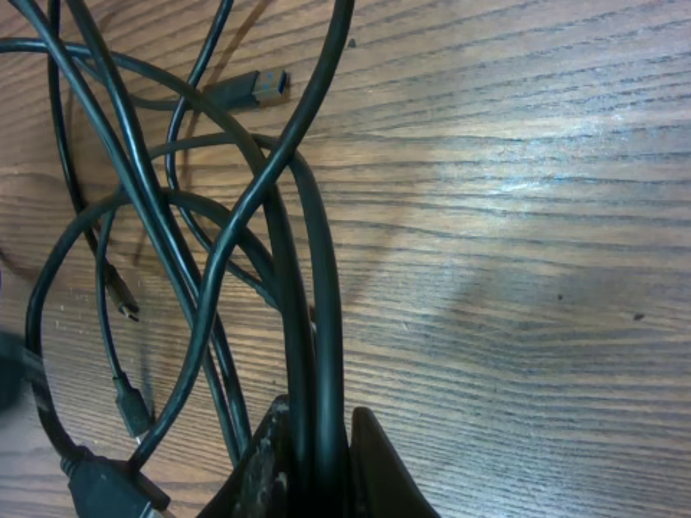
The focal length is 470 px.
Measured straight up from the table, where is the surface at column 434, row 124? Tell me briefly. Relative to the table, the height of the surface at column 434, row 124 is 0.0 cm.
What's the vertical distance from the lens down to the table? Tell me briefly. The camera is 17.9 cm above the table.
